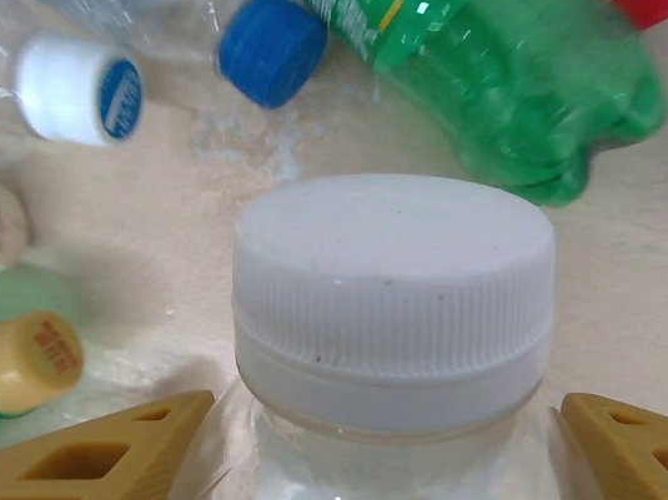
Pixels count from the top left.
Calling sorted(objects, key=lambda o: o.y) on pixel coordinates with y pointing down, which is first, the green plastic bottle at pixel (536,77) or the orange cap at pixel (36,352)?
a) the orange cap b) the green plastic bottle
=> b) the green plastic bottle
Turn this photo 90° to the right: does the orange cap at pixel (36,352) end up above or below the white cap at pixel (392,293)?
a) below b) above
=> b) above
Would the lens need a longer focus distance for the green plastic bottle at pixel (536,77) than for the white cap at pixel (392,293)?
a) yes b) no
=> a) yes
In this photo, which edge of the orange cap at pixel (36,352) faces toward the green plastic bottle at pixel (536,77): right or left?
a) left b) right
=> b) right
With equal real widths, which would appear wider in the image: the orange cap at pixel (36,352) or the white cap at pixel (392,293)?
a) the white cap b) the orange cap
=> a) the white cap
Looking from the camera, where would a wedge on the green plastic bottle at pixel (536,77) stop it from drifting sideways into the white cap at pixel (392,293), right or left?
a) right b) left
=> b) left
